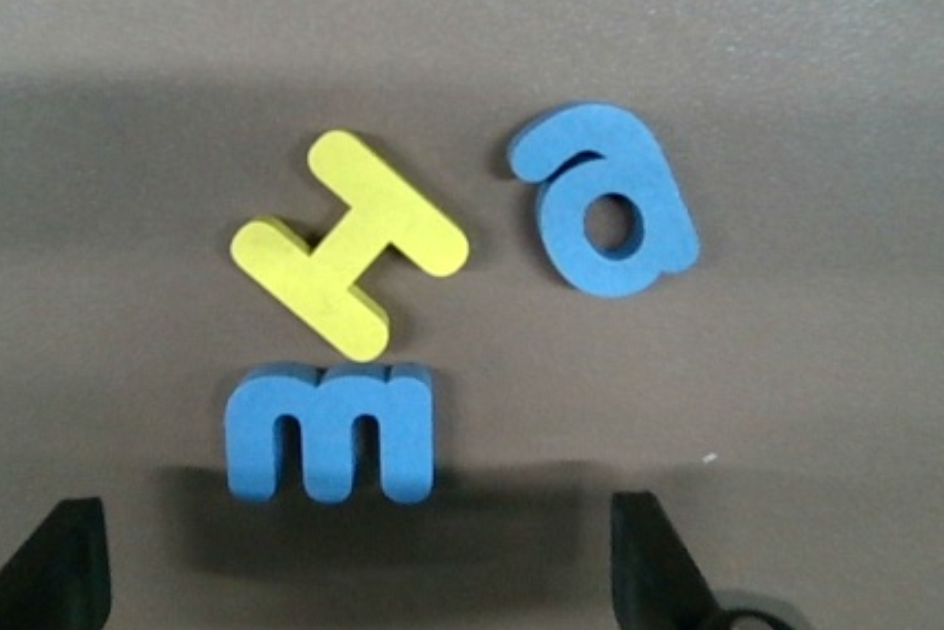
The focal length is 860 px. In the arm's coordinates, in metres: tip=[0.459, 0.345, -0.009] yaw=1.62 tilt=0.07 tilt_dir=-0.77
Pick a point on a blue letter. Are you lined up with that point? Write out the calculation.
Blue letter: at (332, 401)
Where the gripper would land: (361, 507)
Error right in the picture ≈ -0.004 m
Error up in the picture ≈ 0.026 m
Picture right, in the arm's axes = (cos(yaw), sin(yaw)) = (cos(1.62), sin(1.62)) = (-0.049, 0.999)
Picture up, in the arm's axes = (-sin(yaw), cos(yaw)) = (-0.999, -0.049)
Move = error right × picture right + error up × picture up = -0.004 × (-0.049, 0.999) + 0.026 × (-0.999, -0.049) = (-0.026, -0.005) m
Target = tip + move = (0.459, 0.345) + (-0.026, -0.005) = (0.433, 0.340) m
Length of the move = √((-0.026)² + (-0.005)²) = 0.026 m
Lined up (within 0.02 m)? 0.026 ≥ 0.02, so no
